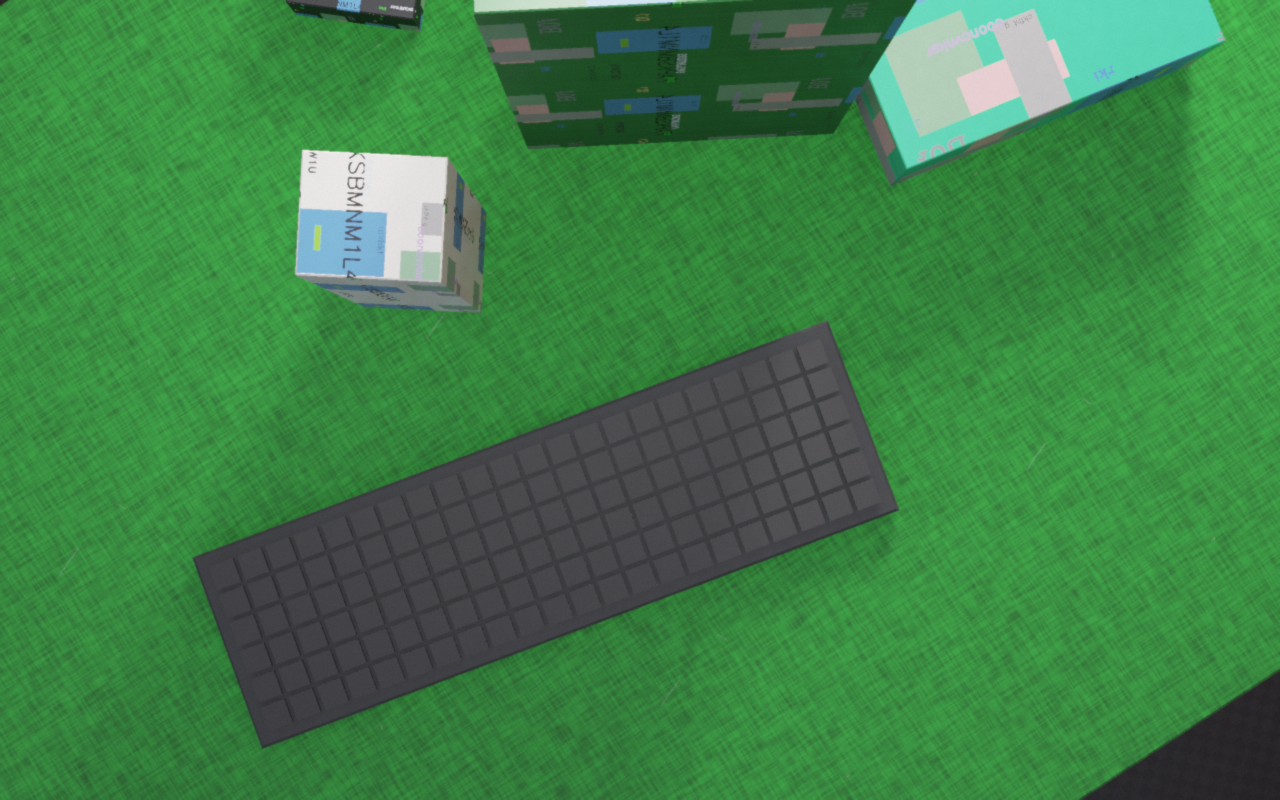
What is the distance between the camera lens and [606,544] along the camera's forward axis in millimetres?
947

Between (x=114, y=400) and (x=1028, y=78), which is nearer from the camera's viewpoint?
(x=1028, y=78)

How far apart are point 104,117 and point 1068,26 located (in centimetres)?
61.5

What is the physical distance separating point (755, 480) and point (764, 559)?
0.167 feet

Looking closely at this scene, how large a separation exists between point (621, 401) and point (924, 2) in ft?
1.01

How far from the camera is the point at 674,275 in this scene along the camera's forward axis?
0.96 m

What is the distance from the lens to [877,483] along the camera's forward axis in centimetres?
94.7

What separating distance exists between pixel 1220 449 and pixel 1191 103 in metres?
0.23

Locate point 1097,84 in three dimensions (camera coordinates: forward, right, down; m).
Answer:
(0.905, 0.279, -0.192)

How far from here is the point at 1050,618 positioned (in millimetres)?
959

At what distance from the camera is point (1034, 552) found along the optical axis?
37.78 inches

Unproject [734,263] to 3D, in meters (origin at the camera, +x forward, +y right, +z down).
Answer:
(0.965, 0.061, -0.089)

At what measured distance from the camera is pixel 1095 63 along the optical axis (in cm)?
90.6

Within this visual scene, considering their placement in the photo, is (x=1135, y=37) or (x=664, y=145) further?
(x=664, y=145)

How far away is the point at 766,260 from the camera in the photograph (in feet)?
3.17

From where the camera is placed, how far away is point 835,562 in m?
0.96

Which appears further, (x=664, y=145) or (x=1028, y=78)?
(x=664, y=145)
